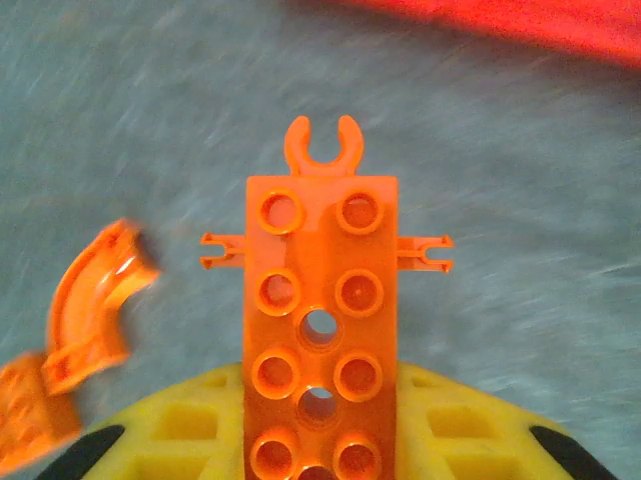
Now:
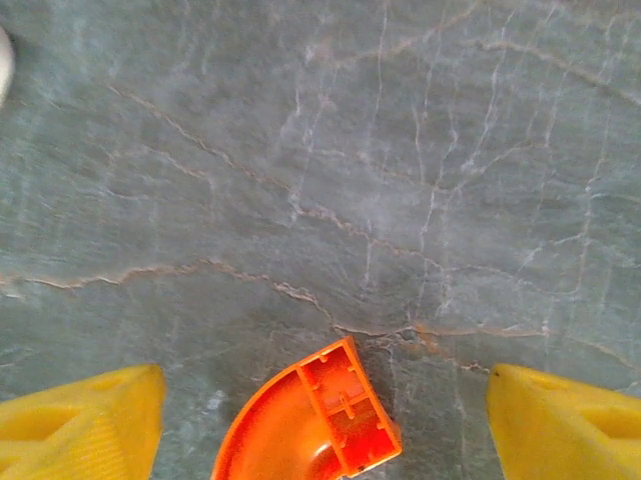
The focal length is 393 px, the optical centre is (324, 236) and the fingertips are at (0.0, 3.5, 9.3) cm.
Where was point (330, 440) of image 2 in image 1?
[112, 271]
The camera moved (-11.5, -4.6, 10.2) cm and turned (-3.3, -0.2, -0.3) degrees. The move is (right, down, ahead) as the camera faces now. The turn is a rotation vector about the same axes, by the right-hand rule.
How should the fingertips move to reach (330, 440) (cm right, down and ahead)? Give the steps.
Match in image 1: (112, 271)
Lens distortion: small
With the camera's turn undone = (112, 271) rotated by (3.3, 0.2, 0.3) degrees = (114, 247)
Disparity in x = 114 - 330 = -216 px
Pixels from centre = 114 - 324 = -210 px
Depth = (focal length × move right - pixels from centre × move ahead) / disparity = (393 × (-11.5) - (-210) × 10.2) / (-216) = (-4519.5 - (-2142)) / (-216) = -2377.5 / (-216) = 11.0 cm
Right of the camera = (x - centre x) × depth / focal length = (330 - 324) × 11.0 / 393 = 0.2 cm
Down from the camera = (y - centre y) × depth / focal length = (440 - 236) × 11.0 / 393 = 5.7 cm
Offset = (right, down, depth) - fingertips = (0.2, 5.7, 11.0) - (0.0, 3.5, 9.3) = (0.2, 2.2, 1.7) cm
If I closed now, would that point be between the fingertips? no
